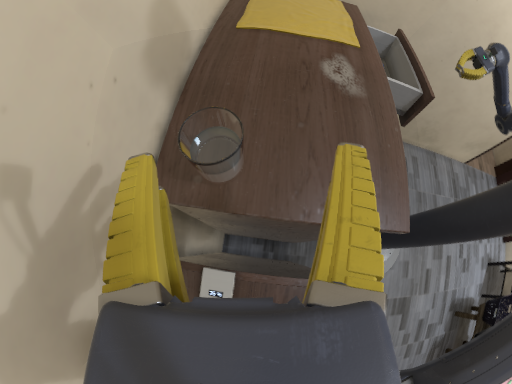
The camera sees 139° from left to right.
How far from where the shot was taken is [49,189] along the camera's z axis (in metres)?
0.124

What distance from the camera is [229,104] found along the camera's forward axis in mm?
356

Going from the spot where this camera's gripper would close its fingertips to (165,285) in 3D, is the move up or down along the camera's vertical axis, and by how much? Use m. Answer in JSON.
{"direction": "down", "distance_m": 0.048}

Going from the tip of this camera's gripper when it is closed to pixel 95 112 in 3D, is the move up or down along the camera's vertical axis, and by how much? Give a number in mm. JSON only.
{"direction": "up", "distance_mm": 70}

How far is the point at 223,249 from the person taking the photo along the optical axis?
120.5cm

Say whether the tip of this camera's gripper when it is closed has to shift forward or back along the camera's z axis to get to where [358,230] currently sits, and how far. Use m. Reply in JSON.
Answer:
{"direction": "back", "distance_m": 0.073}

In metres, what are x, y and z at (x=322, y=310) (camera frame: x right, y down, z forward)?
(0.018, 0.032, 0.049)

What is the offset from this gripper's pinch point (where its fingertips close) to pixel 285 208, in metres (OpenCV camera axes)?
(0.051, 0.039, 0.162)

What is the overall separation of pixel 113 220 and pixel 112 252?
20mm

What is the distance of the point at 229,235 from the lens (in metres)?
1.227

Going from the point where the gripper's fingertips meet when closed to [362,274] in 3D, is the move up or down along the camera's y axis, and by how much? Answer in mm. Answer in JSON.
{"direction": "down", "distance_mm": 41}

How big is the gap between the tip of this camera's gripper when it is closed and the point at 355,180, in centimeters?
7.6

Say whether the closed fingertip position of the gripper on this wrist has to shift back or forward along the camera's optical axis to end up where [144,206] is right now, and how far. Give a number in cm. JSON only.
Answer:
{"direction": "back", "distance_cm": 5.6}

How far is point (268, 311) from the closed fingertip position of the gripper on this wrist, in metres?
0.106

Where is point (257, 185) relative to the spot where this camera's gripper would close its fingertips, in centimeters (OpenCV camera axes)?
(1.0, 0.5, 17.1)

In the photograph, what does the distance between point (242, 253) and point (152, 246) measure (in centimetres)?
117.8

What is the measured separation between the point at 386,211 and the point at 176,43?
1.541ft

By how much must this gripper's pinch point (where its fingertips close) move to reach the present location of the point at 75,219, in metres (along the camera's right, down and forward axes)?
(-0.178, 0.043, 0.015)

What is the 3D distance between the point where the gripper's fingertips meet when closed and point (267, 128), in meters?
0.219

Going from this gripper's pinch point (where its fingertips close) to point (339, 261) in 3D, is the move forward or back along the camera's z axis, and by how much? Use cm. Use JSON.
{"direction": "back", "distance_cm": 8.2}
